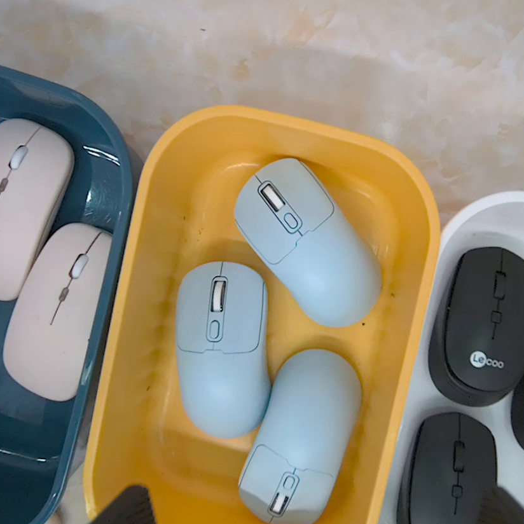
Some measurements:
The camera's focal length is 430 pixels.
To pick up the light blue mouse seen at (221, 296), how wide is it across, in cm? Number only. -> 5.5
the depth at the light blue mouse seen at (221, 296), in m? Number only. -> 0.265
